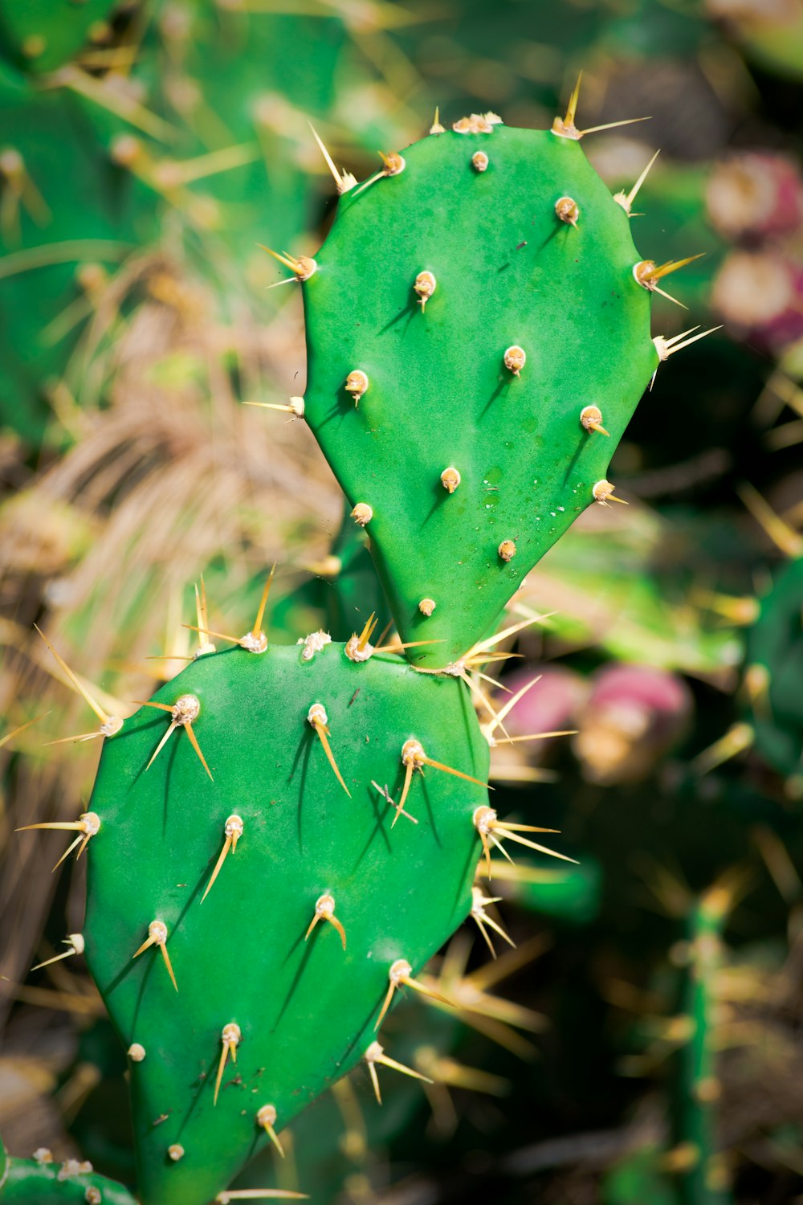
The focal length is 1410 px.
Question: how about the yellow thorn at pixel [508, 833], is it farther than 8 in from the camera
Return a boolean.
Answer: True

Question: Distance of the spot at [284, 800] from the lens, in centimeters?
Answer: 41.3

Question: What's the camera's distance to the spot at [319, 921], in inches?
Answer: 16.3

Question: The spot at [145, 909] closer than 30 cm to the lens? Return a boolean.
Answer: False

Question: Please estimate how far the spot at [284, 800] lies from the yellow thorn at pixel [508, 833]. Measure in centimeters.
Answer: 7.1

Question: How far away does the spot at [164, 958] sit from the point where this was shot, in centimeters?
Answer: 41.0

